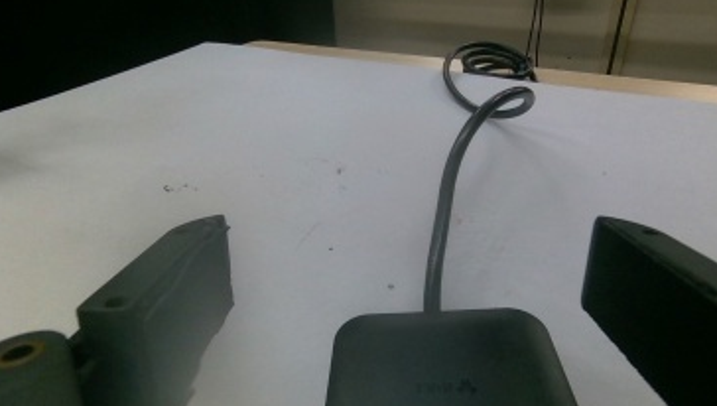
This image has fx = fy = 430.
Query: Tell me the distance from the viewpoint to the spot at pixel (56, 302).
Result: about 23.3 cm
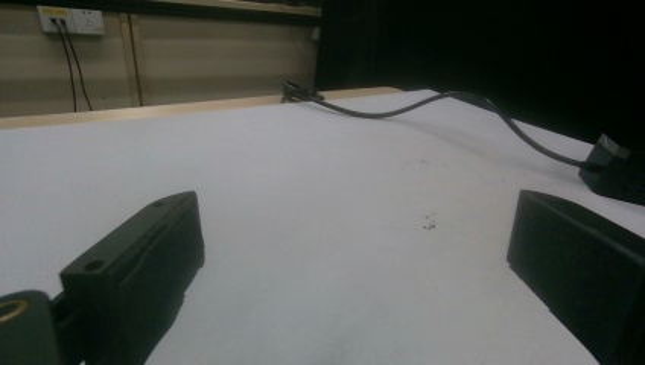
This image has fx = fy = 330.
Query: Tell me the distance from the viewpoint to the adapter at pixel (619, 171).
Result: about 34.4 cm
